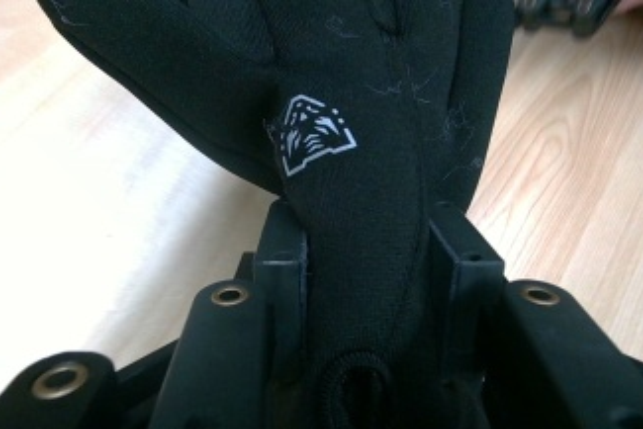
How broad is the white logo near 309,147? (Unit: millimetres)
16 mm
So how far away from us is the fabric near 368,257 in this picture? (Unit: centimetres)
8.7 cm
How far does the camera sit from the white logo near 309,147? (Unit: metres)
0.093 m
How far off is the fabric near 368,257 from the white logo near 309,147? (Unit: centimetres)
2.7 cm
